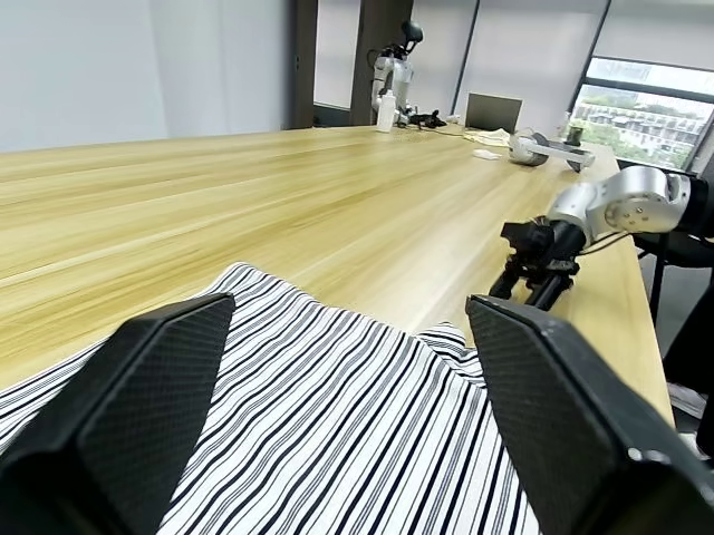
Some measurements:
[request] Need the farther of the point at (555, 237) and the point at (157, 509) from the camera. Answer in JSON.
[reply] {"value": "point at (555, 237)"}
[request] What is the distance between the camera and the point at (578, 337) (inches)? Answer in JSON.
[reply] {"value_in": 2.6}
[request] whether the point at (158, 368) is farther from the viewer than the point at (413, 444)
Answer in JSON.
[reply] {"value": false}
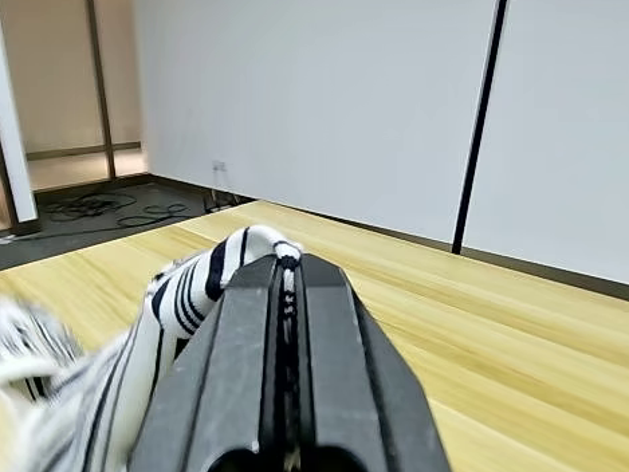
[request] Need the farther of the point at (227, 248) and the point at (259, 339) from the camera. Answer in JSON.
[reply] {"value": "point at (227, 248)"}
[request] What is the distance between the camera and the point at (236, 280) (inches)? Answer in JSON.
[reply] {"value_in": 3.2}
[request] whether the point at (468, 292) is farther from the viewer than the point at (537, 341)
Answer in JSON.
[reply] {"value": true}
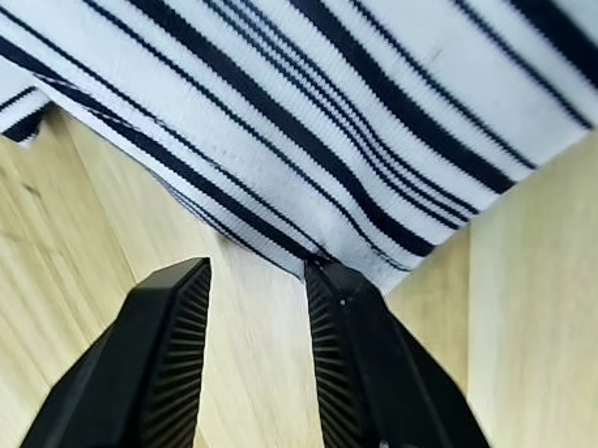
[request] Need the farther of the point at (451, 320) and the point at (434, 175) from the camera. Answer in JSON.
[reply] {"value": "point at (451, 320)"}
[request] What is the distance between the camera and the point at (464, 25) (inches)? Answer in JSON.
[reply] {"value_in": 2.8}
